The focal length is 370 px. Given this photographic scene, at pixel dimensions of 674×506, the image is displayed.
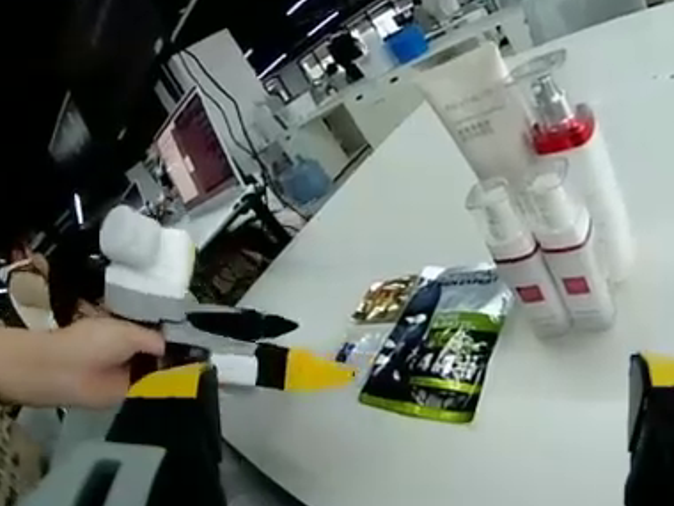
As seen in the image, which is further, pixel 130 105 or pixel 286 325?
pixel 130 105

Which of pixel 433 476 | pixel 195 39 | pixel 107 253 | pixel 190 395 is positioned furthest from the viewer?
pixel 195 39

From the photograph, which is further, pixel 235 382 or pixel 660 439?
pixel 235 382

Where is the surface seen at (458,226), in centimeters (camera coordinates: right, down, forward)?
(13.9, -2.9, 41.1)

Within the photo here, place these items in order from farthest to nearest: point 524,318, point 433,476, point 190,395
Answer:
point 524,318
point 433,476
point 190,395

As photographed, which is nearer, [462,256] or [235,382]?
[235,382]

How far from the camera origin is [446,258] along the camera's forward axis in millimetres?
381

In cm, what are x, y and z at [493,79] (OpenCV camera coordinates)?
(8.8, -10.0, 18.3)

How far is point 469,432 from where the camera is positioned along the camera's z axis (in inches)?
8.44

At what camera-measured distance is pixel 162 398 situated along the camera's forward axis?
9.4 centimetres

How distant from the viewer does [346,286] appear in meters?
0.476

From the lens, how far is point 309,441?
0.994 feet

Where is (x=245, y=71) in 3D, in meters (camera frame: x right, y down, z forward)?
(-1.211, -2.124, 4.092)

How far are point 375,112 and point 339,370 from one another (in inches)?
115.64

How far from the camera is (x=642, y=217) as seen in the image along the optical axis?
0.745ft

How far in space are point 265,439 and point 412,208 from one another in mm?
366

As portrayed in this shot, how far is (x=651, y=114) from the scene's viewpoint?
0.300 metres

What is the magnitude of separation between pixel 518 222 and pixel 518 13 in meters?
2.396

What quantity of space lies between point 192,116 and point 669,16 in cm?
109.3

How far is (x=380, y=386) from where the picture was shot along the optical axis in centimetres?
30.0

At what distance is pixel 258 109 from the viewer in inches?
154.66

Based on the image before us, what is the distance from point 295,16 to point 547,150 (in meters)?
5.679

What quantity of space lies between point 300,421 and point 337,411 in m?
0.045
